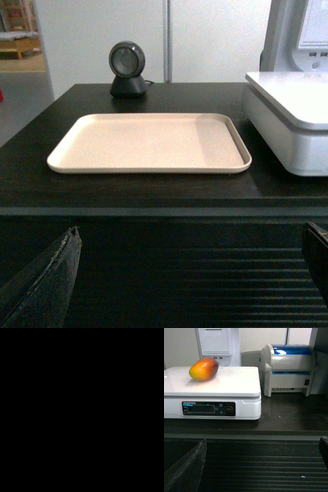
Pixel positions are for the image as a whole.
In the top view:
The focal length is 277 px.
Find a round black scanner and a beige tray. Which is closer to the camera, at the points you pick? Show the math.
Round black scanner: at (128, 68), depth ≈ 68.9 cm
Beige tray: at (148, 143), depth ≈ 47.7 cm
Depths: 47.7 < 68.9
Answer: beige tray
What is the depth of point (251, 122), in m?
0.551
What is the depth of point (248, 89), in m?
0.525
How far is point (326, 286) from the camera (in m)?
0.087
